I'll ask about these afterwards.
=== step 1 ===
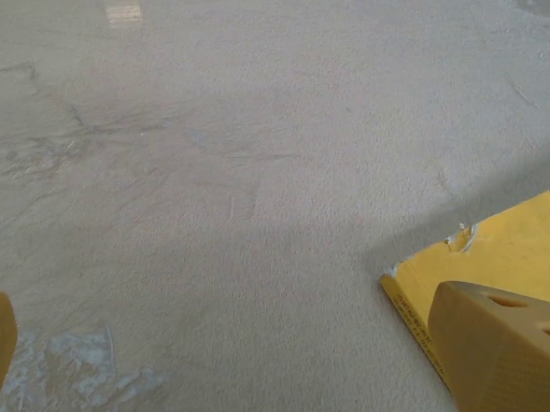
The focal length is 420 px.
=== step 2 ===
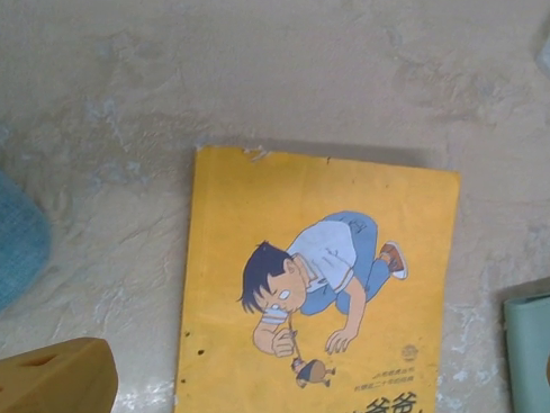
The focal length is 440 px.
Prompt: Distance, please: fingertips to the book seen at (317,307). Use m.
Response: roughly 0.137 metres

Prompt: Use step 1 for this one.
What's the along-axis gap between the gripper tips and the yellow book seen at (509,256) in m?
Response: roughly 0.044 metres

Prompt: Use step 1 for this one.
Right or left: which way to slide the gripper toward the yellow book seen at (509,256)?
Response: right

